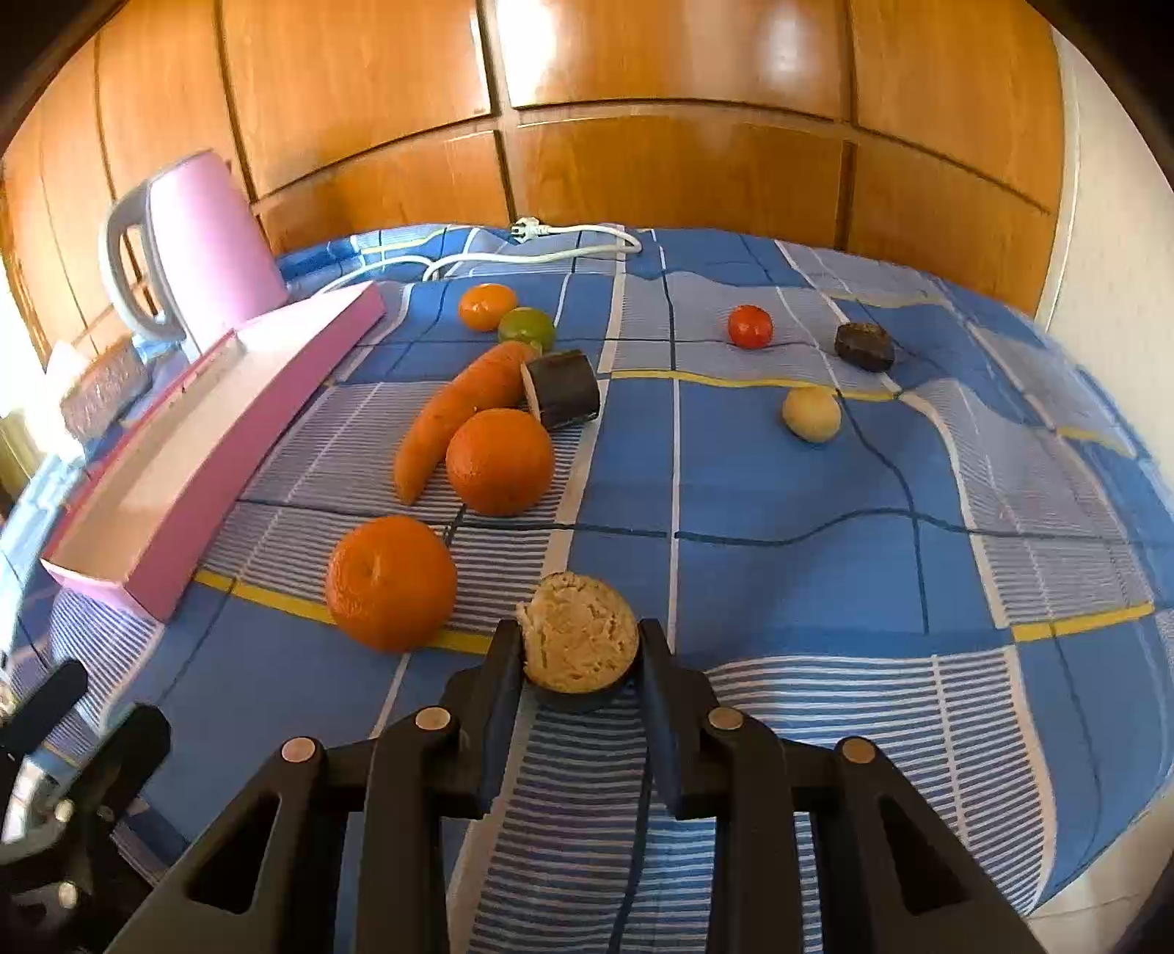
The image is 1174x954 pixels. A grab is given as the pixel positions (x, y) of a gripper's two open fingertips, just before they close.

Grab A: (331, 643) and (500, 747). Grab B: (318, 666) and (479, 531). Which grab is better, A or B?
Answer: B

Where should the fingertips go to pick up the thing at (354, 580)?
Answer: [[323, 658], [478, 540]]

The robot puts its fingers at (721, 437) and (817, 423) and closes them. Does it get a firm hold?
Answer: No

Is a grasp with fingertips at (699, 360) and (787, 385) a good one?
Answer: No

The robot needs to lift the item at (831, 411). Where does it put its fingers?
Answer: [[759, 407], [858, 439]]

